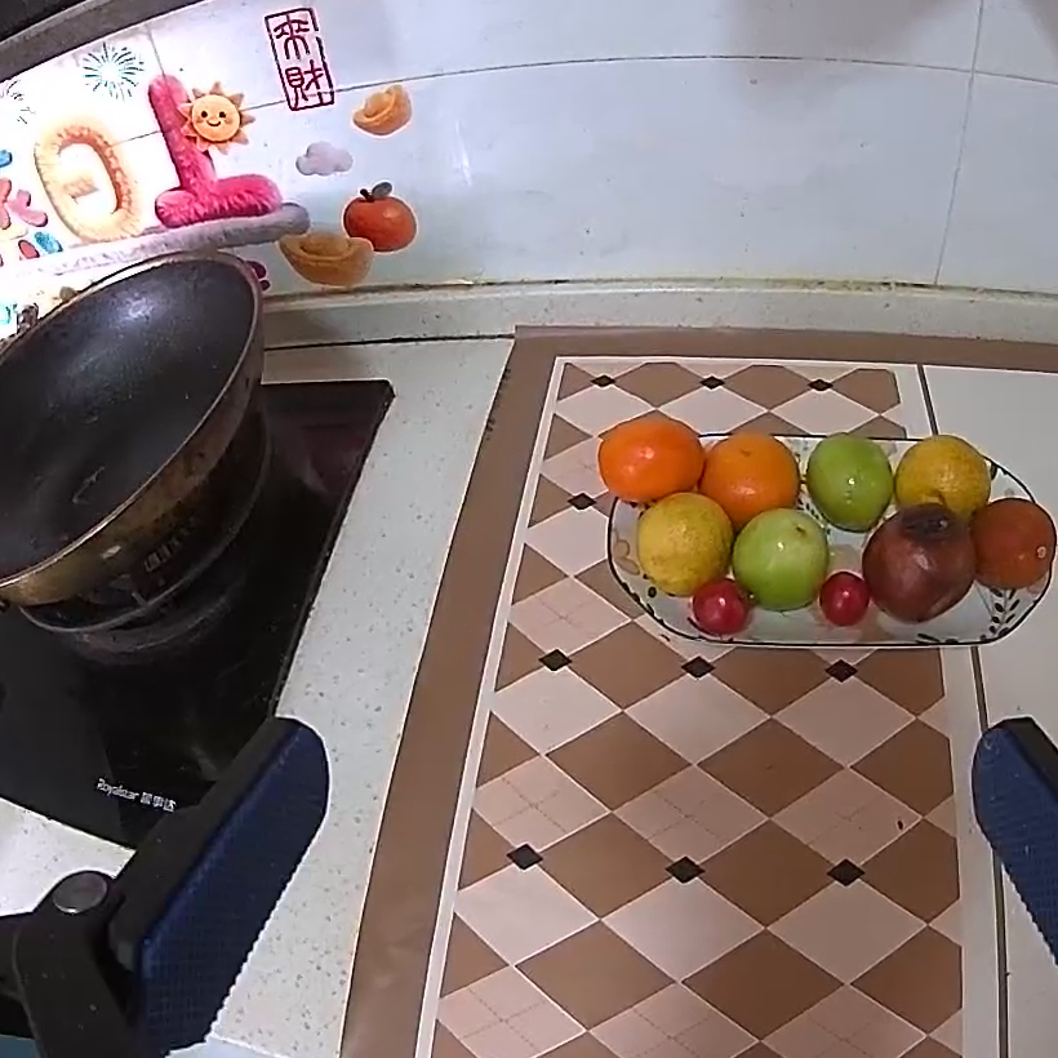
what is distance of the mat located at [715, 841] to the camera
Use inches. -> About 15.1 in.
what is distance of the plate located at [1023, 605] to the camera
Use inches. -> About 17.0 in.
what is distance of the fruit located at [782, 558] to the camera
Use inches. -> About 16.7 in.
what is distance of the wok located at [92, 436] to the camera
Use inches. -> About 20.4 in.
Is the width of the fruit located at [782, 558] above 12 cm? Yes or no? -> No.
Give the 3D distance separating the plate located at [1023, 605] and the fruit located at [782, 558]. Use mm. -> About 155 mm.
